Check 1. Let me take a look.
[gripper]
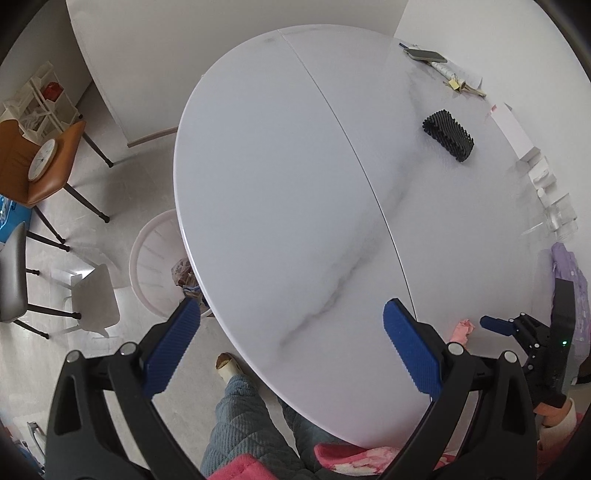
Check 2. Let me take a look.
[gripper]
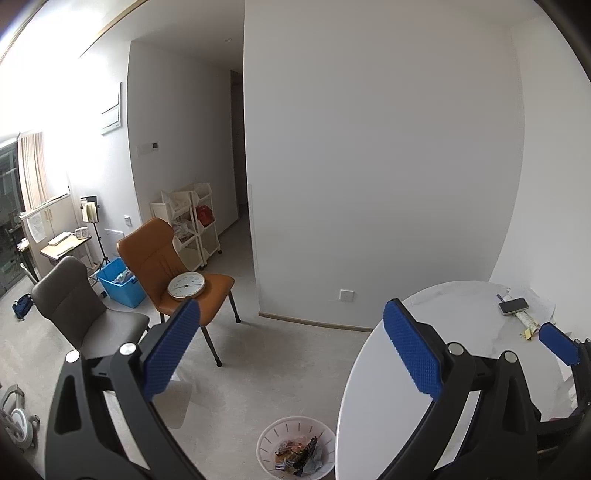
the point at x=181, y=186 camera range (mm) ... 2108
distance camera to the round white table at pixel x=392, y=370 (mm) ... 510
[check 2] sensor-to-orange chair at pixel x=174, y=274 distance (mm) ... 1383
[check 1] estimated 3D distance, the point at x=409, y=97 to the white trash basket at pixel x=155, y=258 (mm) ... 734
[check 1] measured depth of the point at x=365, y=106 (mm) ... 344
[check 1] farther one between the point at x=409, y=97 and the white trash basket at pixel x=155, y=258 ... white trash basket at pixel x=155, y=258
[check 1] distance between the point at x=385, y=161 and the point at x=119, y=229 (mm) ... 1273
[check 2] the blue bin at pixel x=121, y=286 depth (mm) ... 1518
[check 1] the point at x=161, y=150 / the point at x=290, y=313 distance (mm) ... 1389
